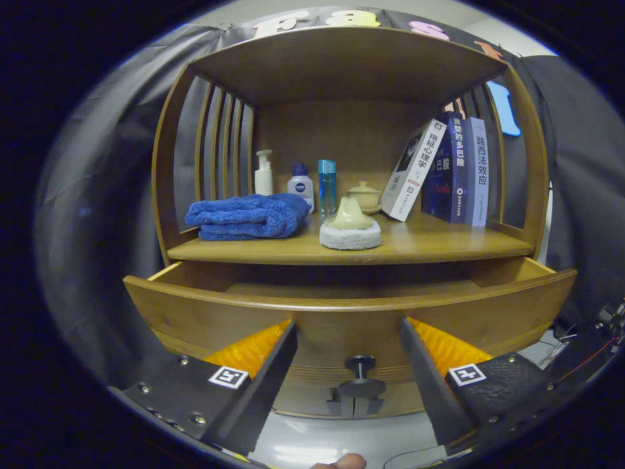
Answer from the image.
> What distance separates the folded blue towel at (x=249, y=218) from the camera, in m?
0.285 meters
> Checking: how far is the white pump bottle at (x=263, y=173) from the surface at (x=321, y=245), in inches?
13.0 inches
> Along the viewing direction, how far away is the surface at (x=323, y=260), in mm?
225 millimeters
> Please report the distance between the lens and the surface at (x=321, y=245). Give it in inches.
10.3 inches
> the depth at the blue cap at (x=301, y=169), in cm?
49.2 centimeters
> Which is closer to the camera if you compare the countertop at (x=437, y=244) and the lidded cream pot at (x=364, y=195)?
The countertop
